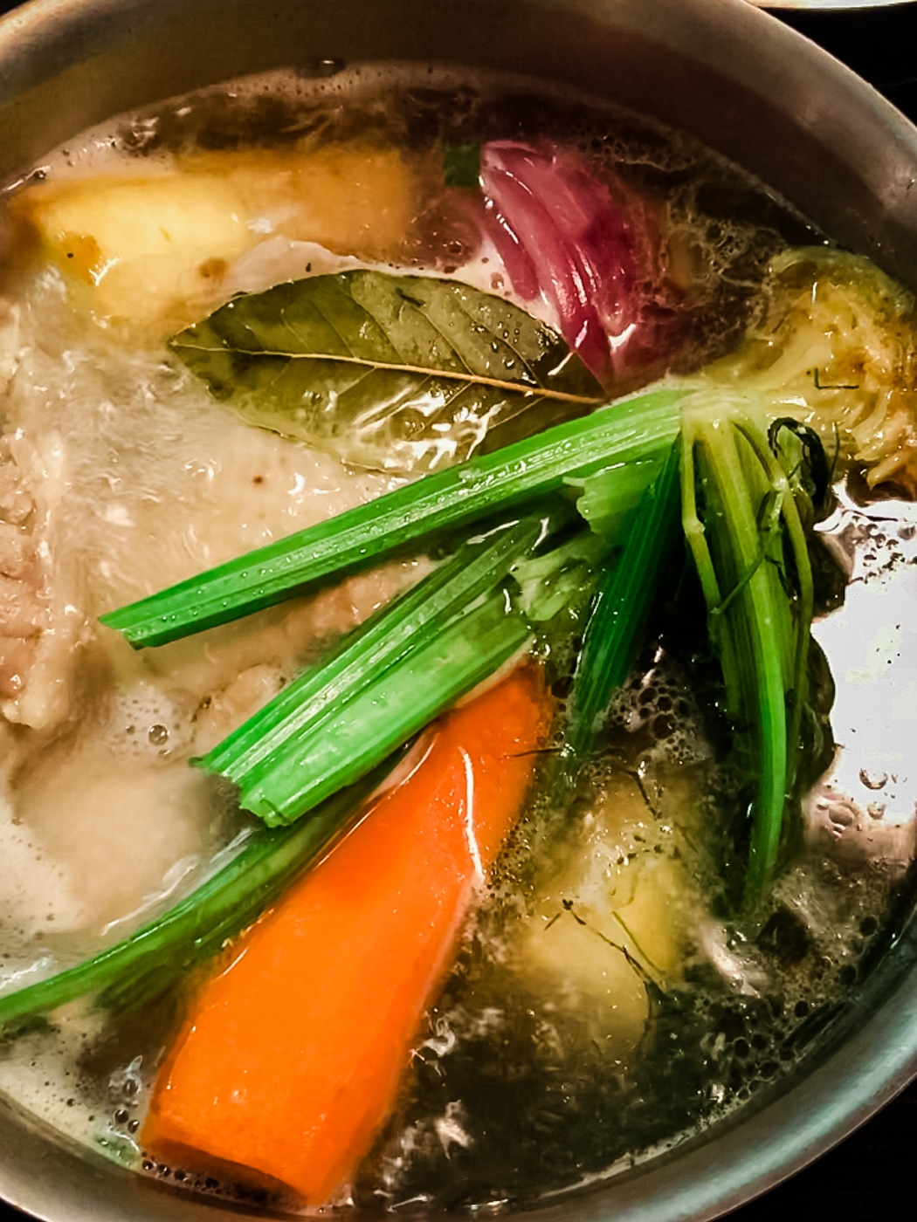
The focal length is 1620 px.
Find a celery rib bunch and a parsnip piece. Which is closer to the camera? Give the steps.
Celery rib bunch: pixel (752, 592), depth ≈ 28.2 cm
Parsnip piece: pixel (213, 222), depth ≈ 31.2 cm
Comparison: 28.2 < 31.2
Closer to the camera: celery rib bunch
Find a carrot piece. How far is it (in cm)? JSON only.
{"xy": [348, 964], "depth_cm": 27.8}
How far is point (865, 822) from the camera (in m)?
0.299
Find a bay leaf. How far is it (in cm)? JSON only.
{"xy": [387, 369], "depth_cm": 30.4}
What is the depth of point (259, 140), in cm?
32.5
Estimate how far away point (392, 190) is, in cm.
32.4
